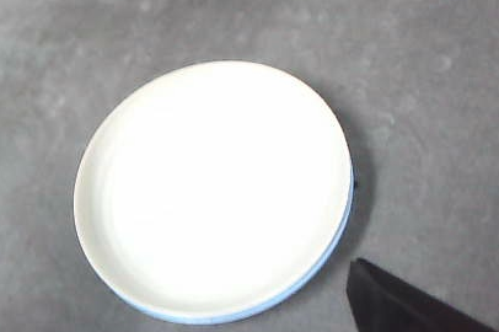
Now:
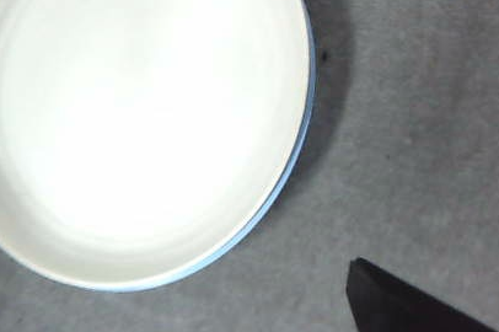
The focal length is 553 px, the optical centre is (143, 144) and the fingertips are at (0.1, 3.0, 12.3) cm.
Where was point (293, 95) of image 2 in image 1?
[336, 200]
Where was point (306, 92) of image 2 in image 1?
[347, 195]
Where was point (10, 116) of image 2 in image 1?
[117, 205]
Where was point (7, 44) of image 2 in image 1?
[123, 157]
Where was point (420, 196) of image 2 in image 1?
[425, 276]
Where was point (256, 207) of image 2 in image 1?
[303, 271]
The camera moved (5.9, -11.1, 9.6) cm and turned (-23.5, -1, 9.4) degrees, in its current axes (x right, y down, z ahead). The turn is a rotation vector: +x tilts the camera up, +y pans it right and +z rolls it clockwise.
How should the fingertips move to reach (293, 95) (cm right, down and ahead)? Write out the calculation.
Same point in image 1: (336, 200)
Lens distortion: small
Corrected for the turn = (336, 200) rotated by (23.5, 1, -9.4) degrees = (346, -68)
Disparity in y = -68 − 95 = -163 px
Pixels from centre = -68 − 144 = -212 px
Depth = (focal length × move down − pixels from centre × move ahead) / disparity = (553 × (-11.1) − (-212) × 9.6) / (-163) = (-6138.3 − (-2035.2)) / (-163) = -4103.1 / (-163) = 25.2 cm
Right of the camera = (x − centre x) × depth / focal length = (293 − 143) × 25.2 / 553 = 6.8 cm
Down from the camera = (y − centre y) × depth / focal length = (95 − 144) × 25.2 / 553 = -2.2 cm
Offset = (right, down, depth) − fingertips = (6.8, -2.2, 25.2) − (0.1, 3.0, 12.3) = (6.7, -5.2, 12.9) cm
Is that point where the fingertips would close? no
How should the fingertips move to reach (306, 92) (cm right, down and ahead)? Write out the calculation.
Same point in image 1: (347, 195)
Lens distortion: small
Corrected for the turn = (347, 195) rotated by (23.5, 1, -9.4) degrees = (357, -76)
Disparity in y = -76 − 92 = -168 px
Pixels from centre = -76 − 144 = -220 px
Depth = (focal length × move down − pixels from centre × move ahead) / disparity = (553 × (-11.1) − (-220) × 9.6) / (-168) = (-6138.3 − (-2112)) / (-168) = -4026.3 / (-168) = 24.0 cm
Right of the camera = (x − centre x) × depth / focal length = (306 − 143) × 24.0 / 553 = 7.1 cm
Down from the camera = (y − centre y) × depth / focal length = (92 − 144) × 24.0 / 553 = -2.3 cm
Offset = (right, down, depth) − fingertips = (7.1, -2.3, 24.0) − (0.1, 3.0, 12.3) = (7.0, -5.3, 11.7) cm
Is that point where the fingertips would close? no
